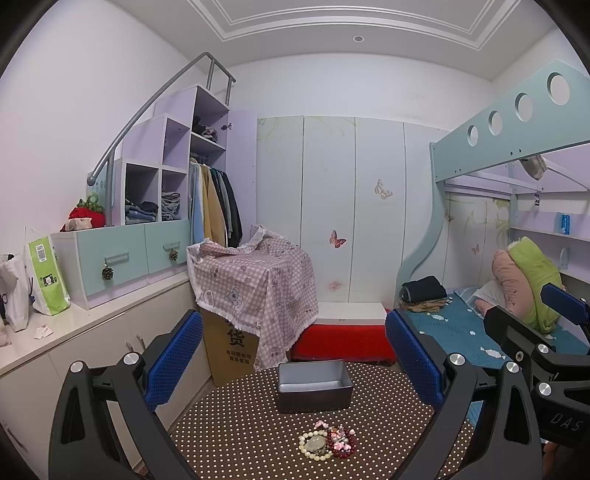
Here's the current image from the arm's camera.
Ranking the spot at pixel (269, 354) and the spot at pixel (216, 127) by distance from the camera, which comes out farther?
the spot at pixel (216, 127)
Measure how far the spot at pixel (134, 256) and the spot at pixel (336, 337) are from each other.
~50.7in
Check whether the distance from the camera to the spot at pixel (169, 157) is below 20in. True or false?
false
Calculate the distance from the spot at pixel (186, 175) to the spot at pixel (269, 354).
~42.5in
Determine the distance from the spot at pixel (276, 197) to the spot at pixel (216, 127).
~31.0in
